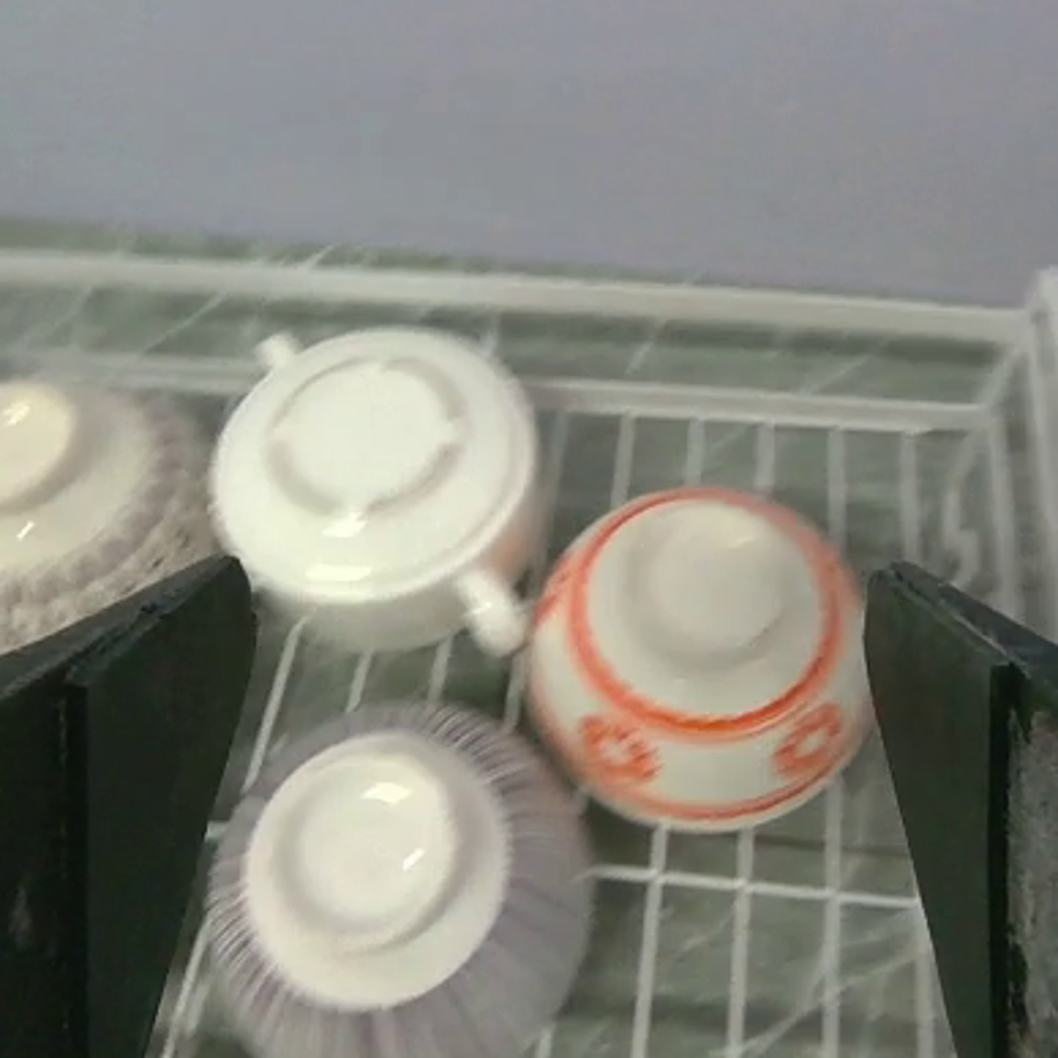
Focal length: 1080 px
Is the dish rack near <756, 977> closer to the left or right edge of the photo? right
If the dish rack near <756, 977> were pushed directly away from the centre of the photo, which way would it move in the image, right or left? right
